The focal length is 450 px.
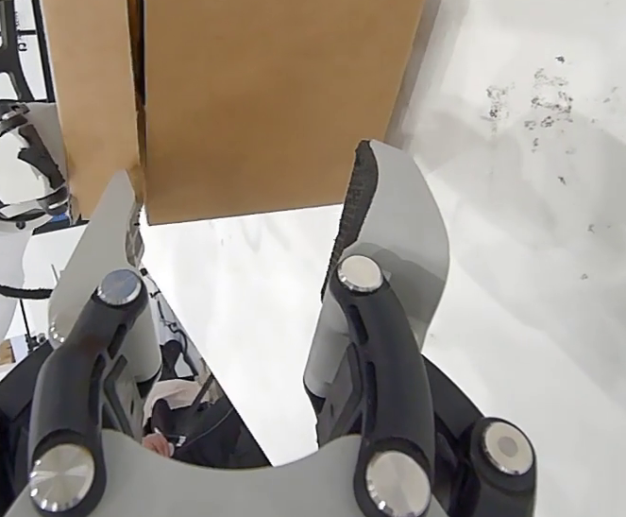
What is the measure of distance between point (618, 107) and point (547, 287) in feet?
0.170

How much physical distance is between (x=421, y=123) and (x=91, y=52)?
0.104m

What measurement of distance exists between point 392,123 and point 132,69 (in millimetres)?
93

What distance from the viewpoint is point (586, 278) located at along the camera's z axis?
0.123m

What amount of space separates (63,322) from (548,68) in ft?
0.407

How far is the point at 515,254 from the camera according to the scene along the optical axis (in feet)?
0.456

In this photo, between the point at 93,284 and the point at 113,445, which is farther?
the point at 93,284

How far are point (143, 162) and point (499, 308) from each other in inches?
4.55

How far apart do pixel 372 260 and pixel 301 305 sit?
169 millimetres

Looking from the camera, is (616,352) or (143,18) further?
(616,352)

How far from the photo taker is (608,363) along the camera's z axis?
126 mm

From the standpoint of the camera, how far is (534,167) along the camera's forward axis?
4.89 inches

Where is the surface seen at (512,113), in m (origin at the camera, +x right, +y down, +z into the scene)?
(0.054, -0.039, 0.124)

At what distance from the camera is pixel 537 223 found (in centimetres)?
12.9

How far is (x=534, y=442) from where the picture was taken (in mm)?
154

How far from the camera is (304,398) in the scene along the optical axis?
0.280m

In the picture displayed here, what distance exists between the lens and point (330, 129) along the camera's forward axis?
13.4cm

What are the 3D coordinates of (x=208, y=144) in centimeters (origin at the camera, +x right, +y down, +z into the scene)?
(-3.1, -3.2, 12.3)

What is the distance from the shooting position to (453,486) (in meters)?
0.079

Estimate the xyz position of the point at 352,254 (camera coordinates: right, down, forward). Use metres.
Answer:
(0.007, -0.001, 0.096)

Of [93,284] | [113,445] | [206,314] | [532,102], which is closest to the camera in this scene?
[113,445]

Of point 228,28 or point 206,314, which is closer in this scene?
point 228,28

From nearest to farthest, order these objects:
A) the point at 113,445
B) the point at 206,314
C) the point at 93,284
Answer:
the point at 113,445 < the point at 93,284 < the point at 206,314
